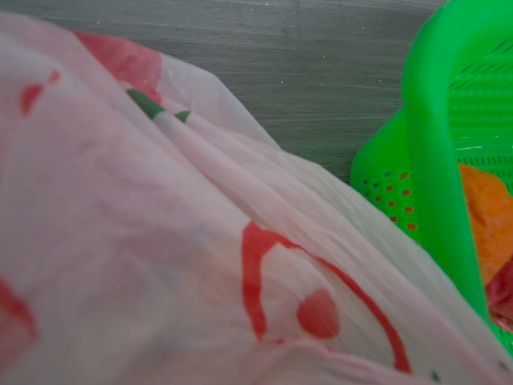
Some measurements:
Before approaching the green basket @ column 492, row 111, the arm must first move 17.4 cm to the right and 6.6 cm up.
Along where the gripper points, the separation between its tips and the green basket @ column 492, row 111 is 11.2 cm.
